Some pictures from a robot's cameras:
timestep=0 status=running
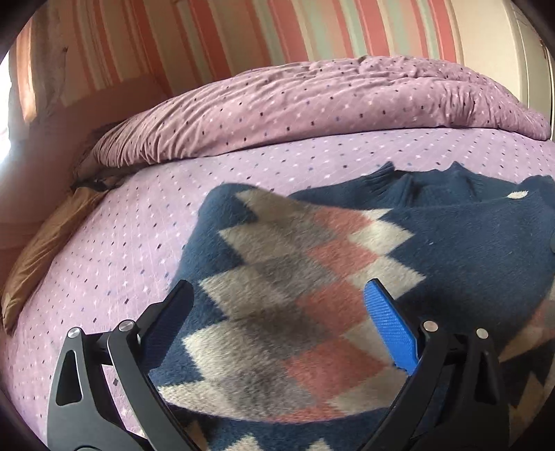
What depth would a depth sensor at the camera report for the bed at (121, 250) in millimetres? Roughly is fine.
304
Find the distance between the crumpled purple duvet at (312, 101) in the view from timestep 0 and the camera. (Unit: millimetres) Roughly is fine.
404
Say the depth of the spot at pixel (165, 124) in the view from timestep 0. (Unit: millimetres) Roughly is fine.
513
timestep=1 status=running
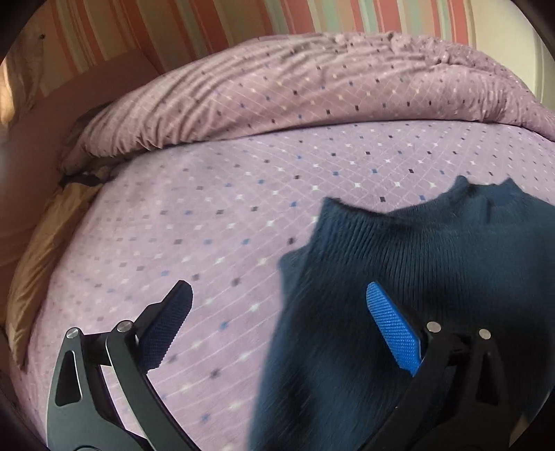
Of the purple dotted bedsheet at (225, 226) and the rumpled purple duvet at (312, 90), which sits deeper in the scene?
rumpled purple duvet
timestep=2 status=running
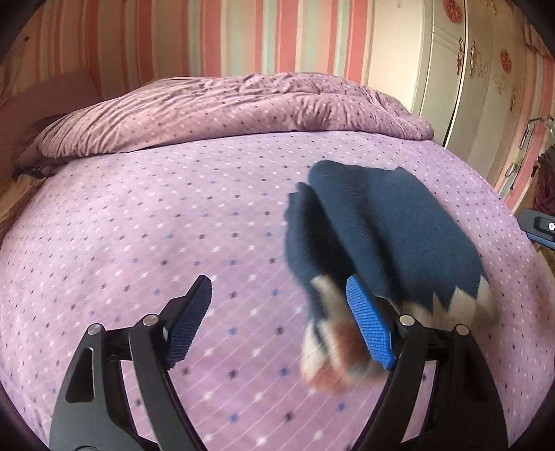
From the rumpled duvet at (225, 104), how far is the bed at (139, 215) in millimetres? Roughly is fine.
447
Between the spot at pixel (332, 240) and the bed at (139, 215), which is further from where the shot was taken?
bed at (139, 215)
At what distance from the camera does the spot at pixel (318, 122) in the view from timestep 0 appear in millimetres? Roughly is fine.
411
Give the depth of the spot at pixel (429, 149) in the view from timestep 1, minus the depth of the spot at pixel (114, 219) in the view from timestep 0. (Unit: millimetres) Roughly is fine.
-150
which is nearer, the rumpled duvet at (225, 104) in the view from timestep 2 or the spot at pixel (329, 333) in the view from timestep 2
spot at pixel (329, 333) in the view from timestep 2
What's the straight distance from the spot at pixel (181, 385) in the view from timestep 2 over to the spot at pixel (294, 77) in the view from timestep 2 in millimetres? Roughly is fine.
995
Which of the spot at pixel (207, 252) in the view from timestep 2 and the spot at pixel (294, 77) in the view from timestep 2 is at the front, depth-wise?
spot at pixel (207, 252) in the view from timestep 2
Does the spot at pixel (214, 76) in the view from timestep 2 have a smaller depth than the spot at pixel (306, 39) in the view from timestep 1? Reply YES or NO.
NO
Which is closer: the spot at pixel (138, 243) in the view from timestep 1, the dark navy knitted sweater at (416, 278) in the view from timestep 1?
dark navy knitted sweater at (416, 278) in the view from timestep 1
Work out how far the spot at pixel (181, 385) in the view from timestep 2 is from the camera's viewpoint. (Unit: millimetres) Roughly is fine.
156
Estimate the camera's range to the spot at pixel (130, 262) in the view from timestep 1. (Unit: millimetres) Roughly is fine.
273
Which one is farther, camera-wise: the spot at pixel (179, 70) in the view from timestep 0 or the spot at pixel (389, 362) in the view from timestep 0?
spot at pixel (179, 70) in the view from timestep 0
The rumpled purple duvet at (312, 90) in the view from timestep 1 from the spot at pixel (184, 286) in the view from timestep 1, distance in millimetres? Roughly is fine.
374
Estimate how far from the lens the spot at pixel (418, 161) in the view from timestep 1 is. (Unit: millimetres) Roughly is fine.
252
